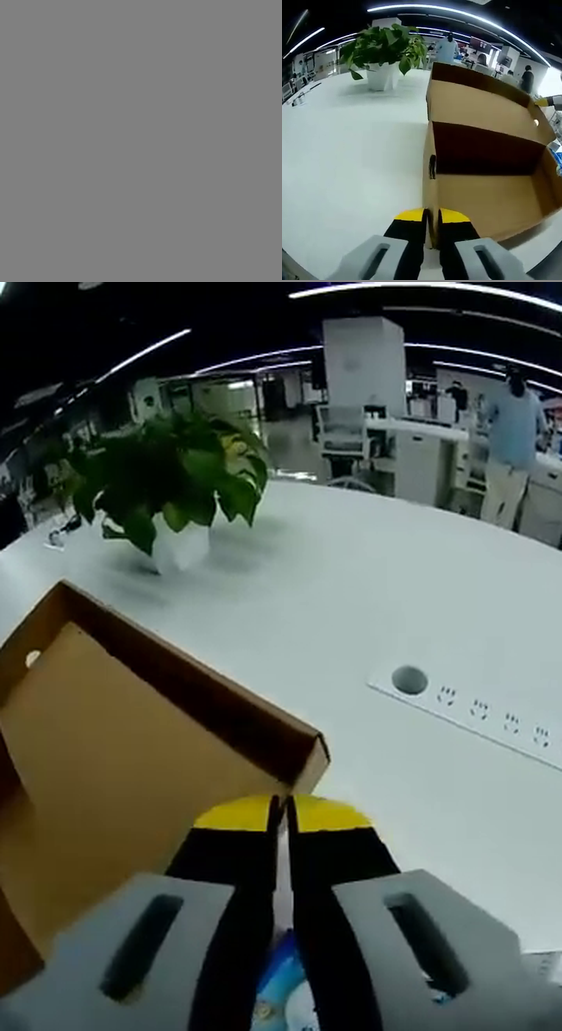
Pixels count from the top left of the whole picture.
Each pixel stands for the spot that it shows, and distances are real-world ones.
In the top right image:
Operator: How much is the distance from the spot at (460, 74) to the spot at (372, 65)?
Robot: The Euclidean distance from the spot at (460, 74) to the spot at (372, 65) measures 12.9 inches.
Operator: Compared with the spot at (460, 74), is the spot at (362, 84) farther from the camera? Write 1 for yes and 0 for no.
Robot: 1
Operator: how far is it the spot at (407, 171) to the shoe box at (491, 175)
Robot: distance from the spot at (407, 171) to the shoe box at (491, 175) is roughly 6.2 inches
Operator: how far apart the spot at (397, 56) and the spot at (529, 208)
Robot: A string stretched from the spot at (397, 56) to the spot at (529, 208) would measure 22.8 inches.
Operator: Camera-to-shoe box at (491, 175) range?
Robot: The shoe box at (491, 175) sits 7.8 inches from the camera.
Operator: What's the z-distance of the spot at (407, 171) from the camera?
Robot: The range from the camera to the spot at (407, 171) is 8.4 inches.
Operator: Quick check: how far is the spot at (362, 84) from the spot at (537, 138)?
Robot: distance from the spot at (362, 84) to the spot at (537, 138) is roughly 29.1 inches
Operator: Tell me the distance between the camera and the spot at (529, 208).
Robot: The spot at (529, 208) sits 5.6 inches from the camera.
